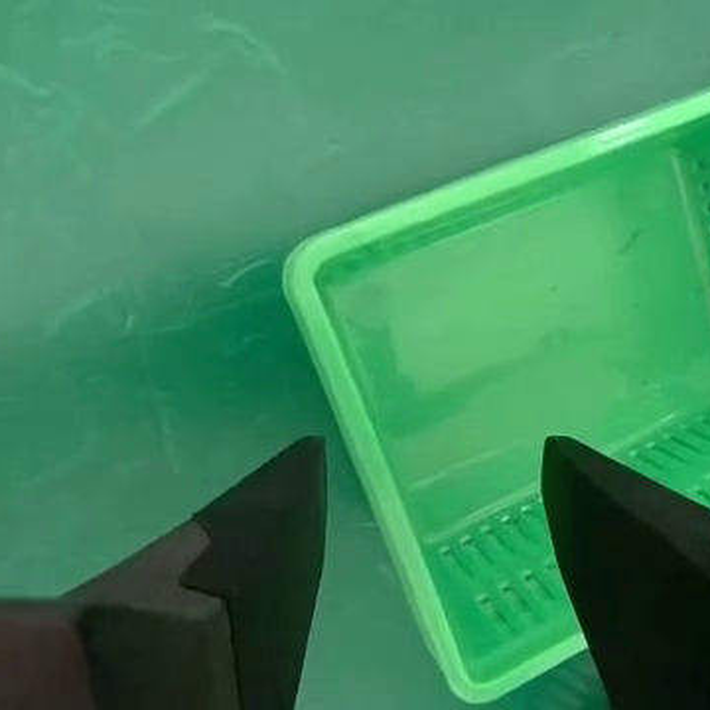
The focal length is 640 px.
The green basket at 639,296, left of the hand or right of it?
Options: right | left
right
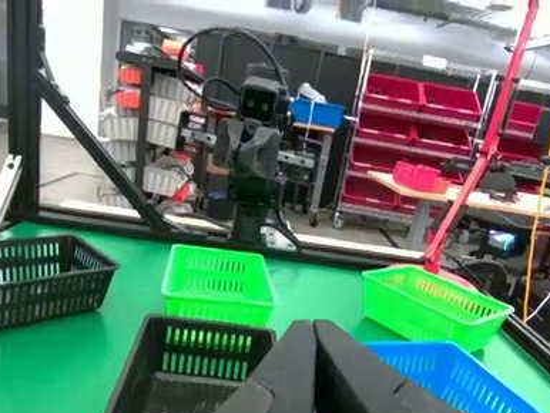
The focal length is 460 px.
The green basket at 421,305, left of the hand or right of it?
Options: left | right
right
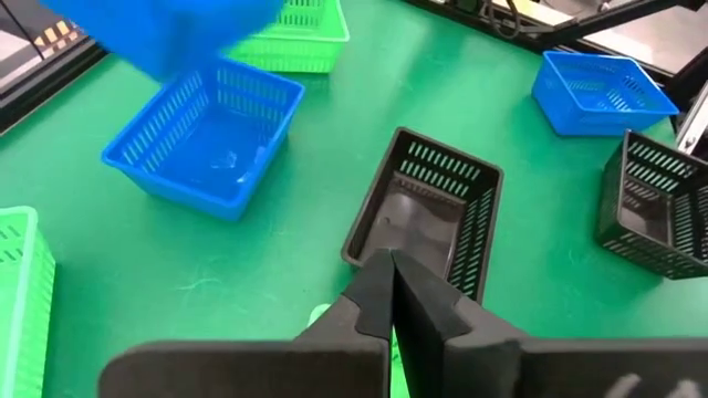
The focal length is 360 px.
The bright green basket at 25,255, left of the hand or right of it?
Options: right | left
left
